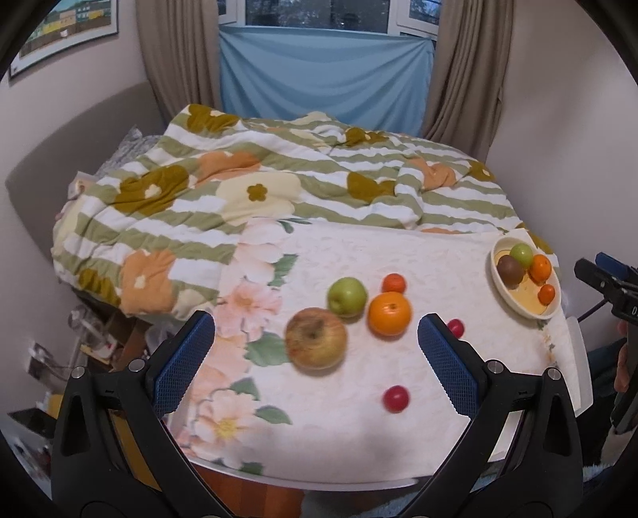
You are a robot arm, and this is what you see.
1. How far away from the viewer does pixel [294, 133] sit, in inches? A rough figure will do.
Approximately 38 inches.
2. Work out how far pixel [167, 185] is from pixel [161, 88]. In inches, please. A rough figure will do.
Somewhere around 34 inches.
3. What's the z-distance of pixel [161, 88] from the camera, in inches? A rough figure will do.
Close to 42 inches.
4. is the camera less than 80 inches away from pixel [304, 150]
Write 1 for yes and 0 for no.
1
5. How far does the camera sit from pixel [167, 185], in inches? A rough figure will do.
It's roughly 31 inches from the lens.
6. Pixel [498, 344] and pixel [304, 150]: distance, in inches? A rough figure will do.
approx 35 inches
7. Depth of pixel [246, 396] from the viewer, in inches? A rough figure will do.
Around 10 inches.
